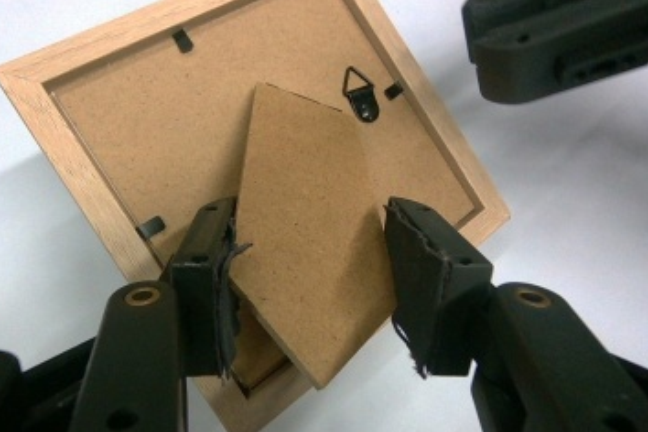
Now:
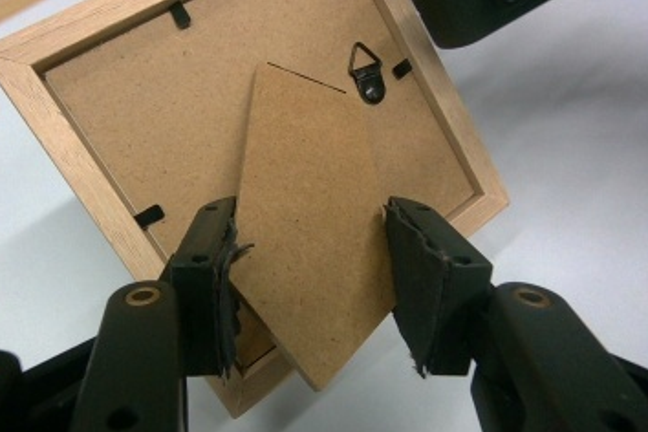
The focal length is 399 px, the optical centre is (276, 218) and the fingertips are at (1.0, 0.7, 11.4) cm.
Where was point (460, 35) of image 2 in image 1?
[512, 94]
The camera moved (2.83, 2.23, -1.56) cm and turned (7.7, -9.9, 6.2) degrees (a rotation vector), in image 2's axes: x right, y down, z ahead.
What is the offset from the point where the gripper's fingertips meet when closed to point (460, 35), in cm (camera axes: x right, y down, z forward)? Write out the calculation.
Match in image 1: (512, 94)
Lens distortion: small
Corrected for the turn = (512, 94) rotated by (-7.7, 9.9, -6.2) degrees = (590, 109)
Disparity in x = 590 − 460 = 130 px
Pixels from centre = 590 − 276 = 314 px
Depth = (focal length × move right − pixels from centre × move ahead) ÷ disparity = (399 × 2.83 − 314 × (-1.56)) ÷ 130 = (1129.17 − (-489.84)) ÷ 130 = 1619.01 ÷ 130 = 12.5 cm
Right of the camera = (x − centre x) × depth ÷ focal length = (460 − 276) × 12.5 ÷ 399 = 5.8 cm
Down from the camera = (y − centre y) × depth ÷ focal length = (35 − 218) × 12.5 ÷ 399 = -5.7 cm
Offset = (right, down, depth) − fingertips = (5.8, -5.7, 12.5) − (1.0, 0.7, 11.4) = (4.8, -6.4, 1.1) cm
Would the fingertips close on that exact spot? no
